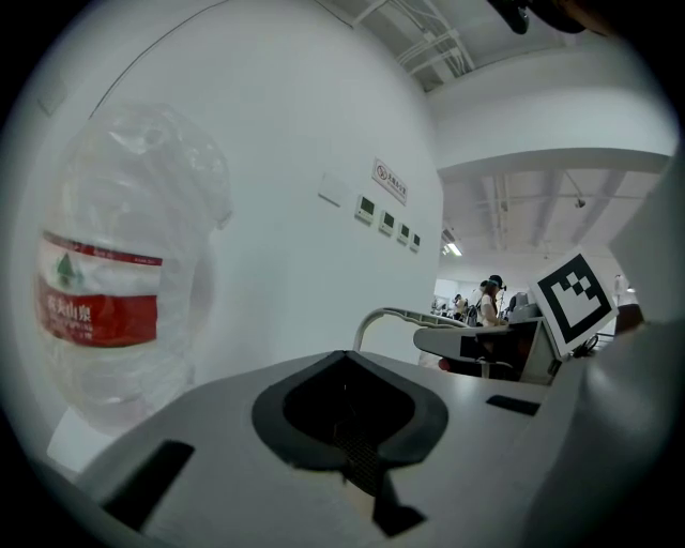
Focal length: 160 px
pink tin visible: false
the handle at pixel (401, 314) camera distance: 19.5 cm
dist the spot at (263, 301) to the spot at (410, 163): 101.0 cm
